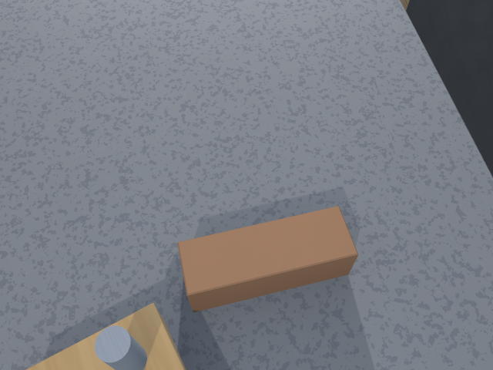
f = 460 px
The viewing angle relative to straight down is 31°.
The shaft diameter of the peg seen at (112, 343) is 0.6 inches.
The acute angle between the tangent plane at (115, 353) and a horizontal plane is 0°.
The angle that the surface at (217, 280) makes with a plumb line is 90°.
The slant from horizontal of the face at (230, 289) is 90°.
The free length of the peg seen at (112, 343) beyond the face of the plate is 1.5 inches.
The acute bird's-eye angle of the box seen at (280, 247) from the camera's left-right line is 14°.
